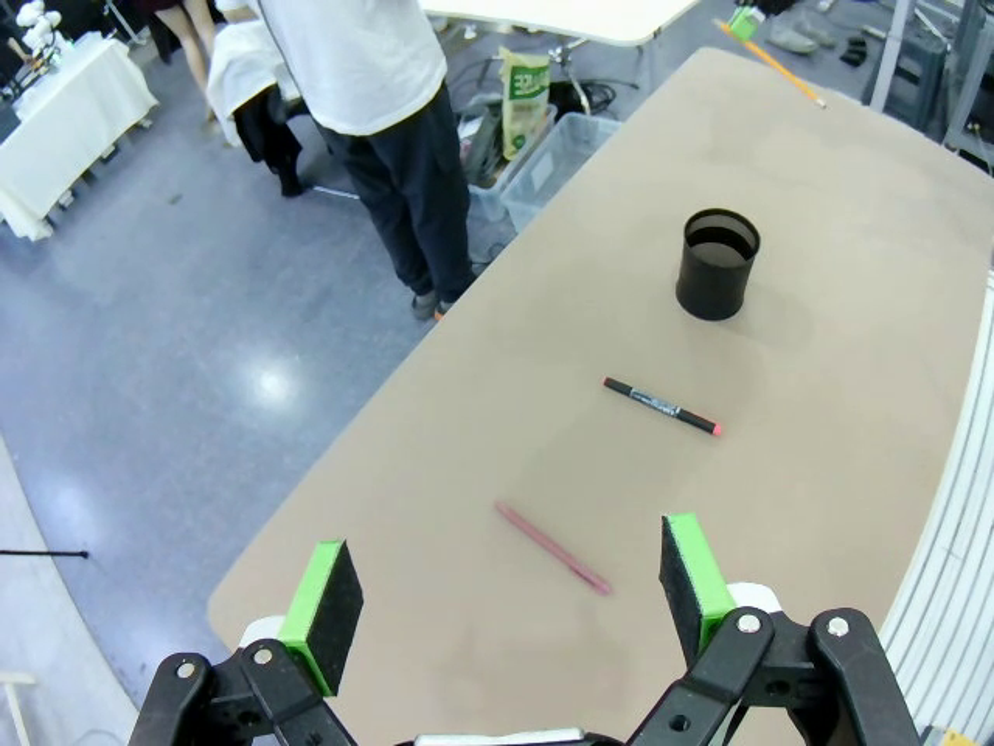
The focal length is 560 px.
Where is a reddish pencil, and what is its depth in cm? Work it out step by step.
Position in the image: (553, 546)
Edge pixels: (495, 504), (609, 593)
Size in pixels = √((609 - 495)² + (593 - 504)²) = 145 px
Real size ≈ 14.3 cm
Distance from the camera = focal length · real size / size in pixels = 560 · 14.3 / 145 = 55.2 cm
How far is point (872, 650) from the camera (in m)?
0.076
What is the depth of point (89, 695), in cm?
139.0
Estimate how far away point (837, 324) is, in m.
0.581
